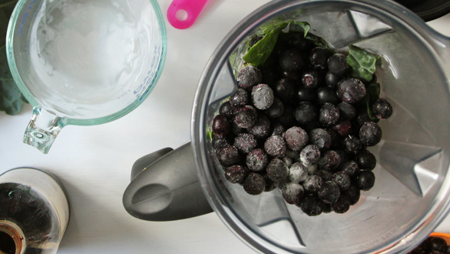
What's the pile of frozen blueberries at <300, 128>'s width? 10.6 centimetres
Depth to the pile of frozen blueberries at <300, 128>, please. 36.2 centimetres
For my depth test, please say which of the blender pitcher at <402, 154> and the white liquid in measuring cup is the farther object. the white liquid in measuring cup
